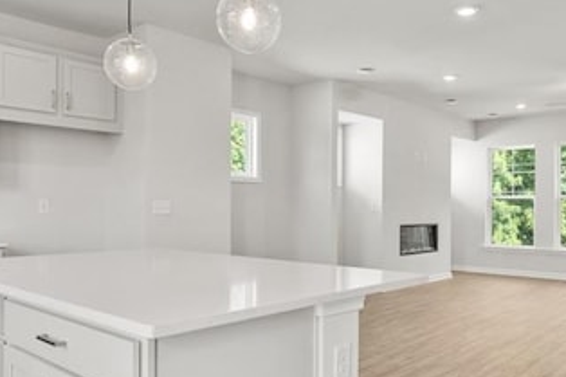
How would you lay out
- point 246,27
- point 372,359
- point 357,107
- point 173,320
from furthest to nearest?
1. point 357,107
2. point 372,359
3. point 246,27
4. point 173,320

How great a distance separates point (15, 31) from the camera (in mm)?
4725

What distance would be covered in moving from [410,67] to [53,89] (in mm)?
3557

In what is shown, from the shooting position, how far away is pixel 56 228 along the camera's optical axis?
15.8ft

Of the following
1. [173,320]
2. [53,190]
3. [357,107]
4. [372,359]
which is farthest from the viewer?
[357,107]

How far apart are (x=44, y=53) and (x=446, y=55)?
3.62m

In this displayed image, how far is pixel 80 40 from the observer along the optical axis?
5076 mm

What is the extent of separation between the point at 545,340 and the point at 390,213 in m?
3.27

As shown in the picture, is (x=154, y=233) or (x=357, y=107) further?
(x=357, y=107)

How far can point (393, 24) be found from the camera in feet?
14.8

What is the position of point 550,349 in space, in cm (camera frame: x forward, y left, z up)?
(423, -223, -133)

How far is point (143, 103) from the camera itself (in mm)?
4748

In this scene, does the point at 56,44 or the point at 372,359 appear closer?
the point at 372,359

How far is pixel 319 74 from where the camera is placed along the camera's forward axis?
6423 millimetres

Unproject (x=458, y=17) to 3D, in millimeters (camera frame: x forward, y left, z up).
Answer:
(4268, -1428, 1377)

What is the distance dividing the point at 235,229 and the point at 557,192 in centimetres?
535

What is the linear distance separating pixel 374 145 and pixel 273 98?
1664mm

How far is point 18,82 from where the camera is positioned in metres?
4.40

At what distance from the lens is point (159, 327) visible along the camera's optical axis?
4.13ft

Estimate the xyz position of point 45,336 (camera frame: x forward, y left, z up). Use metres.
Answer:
(1.74, 0.72, -0.46)

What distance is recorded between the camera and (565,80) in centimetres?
618

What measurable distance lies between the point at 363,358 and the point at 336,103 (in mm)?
3540
